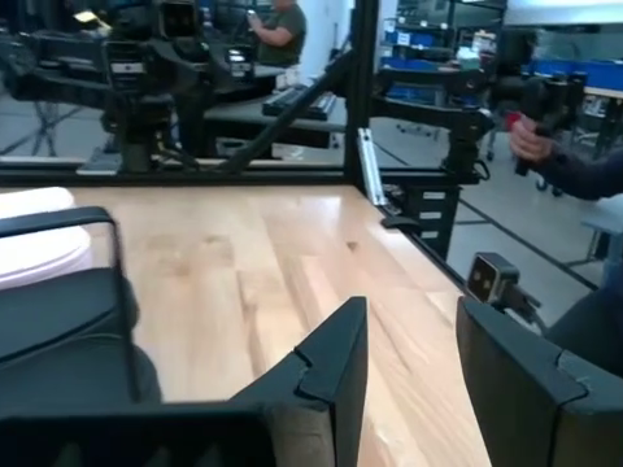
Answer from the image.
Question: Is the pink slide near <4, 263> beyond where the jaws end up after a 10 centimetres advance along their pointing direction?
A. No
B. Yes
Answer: B

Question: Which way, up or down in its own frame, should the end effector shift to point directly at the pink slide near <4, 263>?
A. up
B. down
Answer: B

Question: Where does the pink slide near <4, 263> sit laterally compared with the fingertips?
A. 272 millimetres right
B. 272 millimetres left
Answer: B

